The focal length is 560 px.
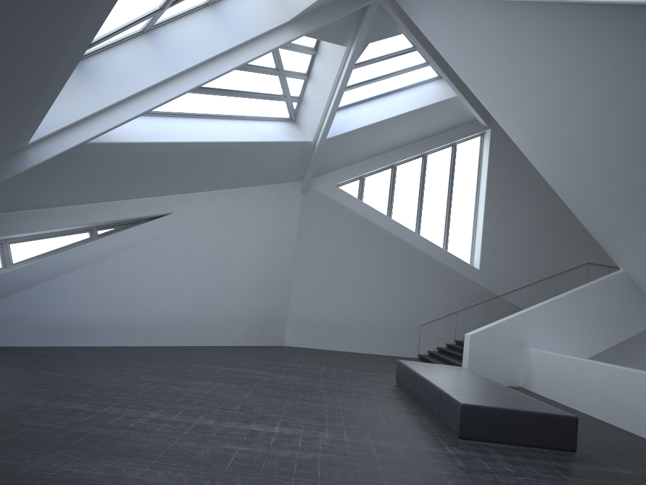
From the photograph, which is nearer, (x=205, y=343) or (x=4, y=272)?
(x=4, y=272)

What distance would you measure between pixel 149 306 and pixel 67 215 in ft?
10.6

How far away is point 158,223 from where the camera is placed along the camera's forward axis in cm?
1501

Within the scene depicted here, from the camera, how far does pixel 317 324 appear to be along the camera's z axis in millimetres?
20408

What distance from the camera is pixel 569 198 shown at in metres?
15.9

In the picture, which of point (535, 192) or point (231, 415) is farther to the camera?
point (535, 192)

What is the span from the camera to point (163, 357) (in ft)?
41.8

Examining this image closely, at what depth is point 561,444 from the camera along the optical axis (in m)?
7.00

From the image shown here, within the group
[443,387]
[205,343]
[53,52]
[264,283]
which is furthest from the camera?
[264,283]

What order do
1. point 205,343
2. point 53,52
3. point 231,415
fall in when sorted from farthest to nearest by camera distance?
point 205,343, point 231,415, point 53,52

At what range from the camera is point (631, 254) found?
15.4 meters

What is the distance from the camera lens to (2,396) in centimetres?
706

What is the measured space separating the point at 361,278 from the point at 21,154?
42.3ft

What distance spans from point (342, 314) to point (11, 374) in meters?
13.3

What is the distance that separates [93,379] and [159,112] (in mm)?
7657

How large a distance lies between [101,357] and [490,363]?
9681 millimetres

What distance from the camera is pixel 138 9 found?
32.6 ft

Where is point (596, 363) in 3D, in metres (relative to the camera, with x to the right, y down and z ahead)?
(5.54, 2.45, 11.33)

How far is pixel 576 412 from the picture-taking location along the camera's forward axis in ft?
37.8

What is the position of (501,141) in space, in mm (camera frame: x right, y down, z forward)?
(7380, -4193, 23166)

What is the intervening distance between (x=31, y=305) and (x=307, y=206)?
10.7 meters

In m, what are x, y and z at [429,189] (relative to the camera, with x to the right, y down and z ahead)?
(4.32, -2.17, 22.76)

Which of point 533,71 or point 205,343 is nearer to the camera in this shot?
point 533,71
